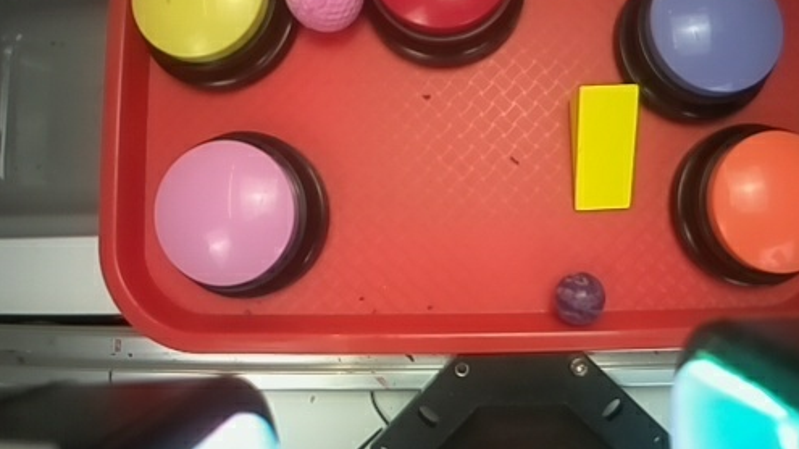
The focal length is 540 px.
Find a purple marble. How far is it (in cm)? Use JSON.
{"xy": [580, 296], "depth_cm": 27.0}
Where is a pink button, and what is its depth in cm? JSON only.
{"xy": [234, 214], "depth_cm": 25.0}
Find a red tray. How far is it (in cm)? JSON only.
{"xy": [476, 167], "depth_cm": 28.9}
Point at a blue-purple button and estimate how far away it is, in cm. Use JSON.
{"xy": [709, 29], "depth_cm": 25.9}
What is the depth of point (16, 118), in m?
0.294
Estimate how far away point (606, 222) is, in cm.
28.9
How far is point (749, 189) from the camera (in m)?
0.255
